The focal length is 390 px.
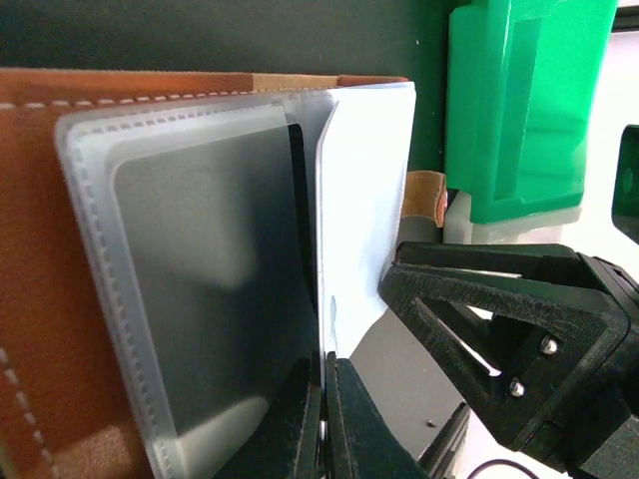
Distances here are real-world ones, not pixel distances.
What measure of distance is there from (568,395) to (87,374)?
14.3cm

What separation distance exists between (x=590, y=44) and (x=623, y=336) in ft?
0.88

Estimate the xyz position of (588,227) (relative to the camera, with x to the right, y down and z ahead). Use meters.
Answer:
(0.467, -0.027, 0.676)

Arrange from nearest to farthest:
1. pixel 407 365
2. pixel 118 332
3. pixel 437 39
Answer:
pixel 118 332 → pixel 437 39 → pixel 407 365

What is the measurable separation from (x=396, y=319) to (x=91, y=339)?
0.594ft

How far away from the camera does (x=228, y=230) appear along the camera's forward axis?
8.2 cm

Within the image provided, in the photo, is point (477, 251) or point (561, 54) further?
point (561, 54)

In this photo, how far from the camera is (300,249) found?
0.360ft

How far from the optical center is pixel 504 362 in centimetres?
18.4

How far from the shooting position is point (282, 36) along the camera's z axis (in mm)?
97

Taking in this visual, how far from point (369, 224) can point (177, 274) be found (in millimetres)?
82

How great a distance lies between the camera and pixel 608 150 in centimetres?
67.6

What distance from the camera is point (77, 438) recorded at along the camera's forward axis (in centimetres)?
6.2

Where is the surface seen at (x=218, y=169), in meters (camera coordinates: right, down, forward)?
(-0.020, -0.014, 0.075)

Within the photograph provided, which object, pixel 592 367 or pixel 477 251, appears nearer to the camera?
pixel 592 367

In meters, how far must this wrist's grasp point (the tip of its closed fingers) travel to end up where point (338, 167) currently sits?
0.06

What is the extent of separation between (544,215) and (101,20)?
0.787 feet

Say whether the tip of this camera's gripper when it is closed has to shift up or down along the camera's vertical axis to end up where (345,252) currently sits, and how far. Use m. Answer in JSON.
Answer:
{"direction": "up", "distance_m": 0.030}

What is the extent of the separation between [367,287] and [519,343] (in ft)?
0.27

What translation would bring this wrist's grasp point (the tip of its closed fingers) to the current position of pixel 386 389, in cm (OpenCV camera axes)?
(3.8, 5.2, 13.1)

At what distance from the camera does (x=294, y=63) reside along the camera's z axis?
0.336 feet

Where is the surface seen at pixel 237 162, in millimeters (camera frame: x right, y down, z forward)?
(-17, -16, 80)

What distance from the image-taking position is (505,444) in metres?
0.14

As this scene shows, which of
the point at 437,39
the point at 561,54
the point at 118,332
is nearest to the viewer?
the point at 118,332

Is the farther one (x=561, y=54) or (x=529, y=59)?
(x=561, y=54)

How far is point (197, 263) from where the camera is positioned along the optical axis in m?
0.07

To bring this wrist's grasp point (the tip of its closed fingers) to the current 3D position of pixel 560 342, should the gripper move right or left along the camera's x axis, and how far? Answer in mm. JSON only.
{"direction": "right", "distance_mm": 80}
